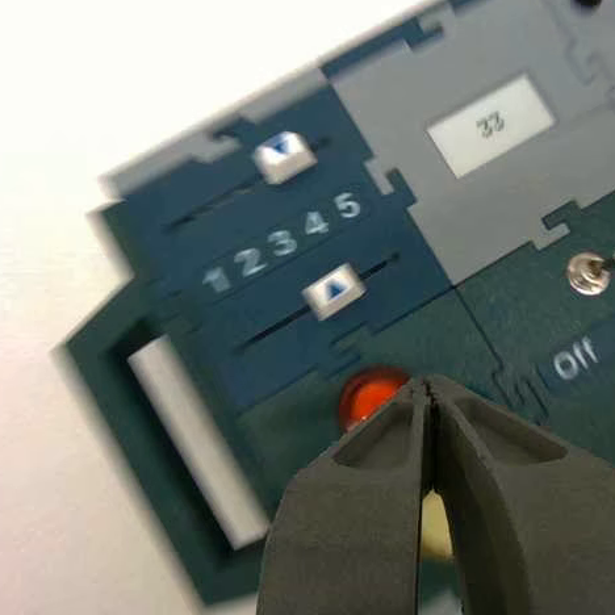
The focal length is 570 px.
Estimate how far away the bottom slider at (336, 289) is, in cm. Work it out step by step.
Actual span ≈ 2.2 cm
Endpoints: (311, 306), (358, 276)
Apparent span = √((358 − 311)² + (306 − 276)²) = 56 px
Depth = focal length × actual span / apparent span = 570 × 2.2 / 56 = 22.4 cm
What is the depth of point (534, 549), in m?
0.070
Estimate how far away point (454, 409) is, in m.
0.112
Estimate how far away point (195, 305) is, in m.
0.223
